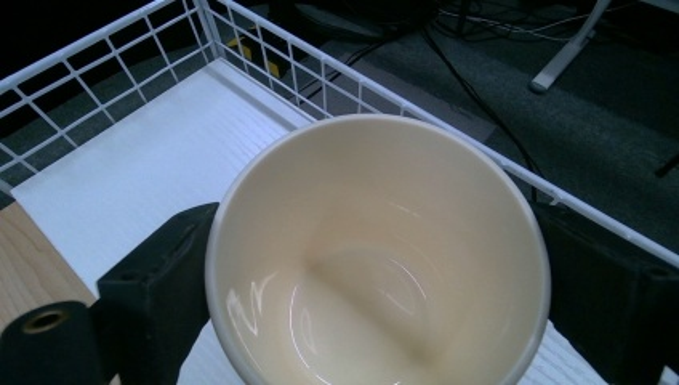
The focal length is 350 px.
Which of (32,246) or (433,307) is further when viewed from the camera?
(32,246)

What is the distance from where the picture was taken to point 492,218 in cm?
9.0

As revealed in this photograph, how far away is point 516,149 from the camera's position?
4.197 feet

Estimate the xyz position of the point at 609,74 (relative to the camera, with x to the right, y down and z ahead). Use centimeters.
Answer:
(115.9, -50.3, 147.9)

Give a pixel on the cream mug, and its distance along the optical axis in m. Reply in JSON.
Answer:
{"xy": [377, 259], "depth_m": 0.126}

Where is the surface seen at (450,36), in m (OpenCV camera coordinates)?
(0.524, -0.731, 1.625)

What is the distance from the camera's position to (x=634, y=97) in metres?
1.409

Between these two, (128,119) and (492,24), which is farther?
(492,24)

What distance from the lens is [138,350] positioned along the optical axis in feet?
0.194

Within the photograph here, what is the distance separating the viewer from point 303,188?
0.101m

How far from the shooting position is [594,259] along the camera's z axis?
6.7 centimetres

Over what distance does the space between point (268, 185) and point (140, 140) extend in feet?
0.543

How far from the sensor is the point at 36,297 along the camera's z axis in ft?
1.198

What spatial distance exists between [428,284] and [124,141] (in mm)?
201

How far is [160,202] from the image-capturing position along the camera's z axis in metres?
0.192

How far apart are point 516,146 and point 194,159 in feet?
4.334

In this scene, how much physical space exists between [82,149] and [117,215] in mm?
58
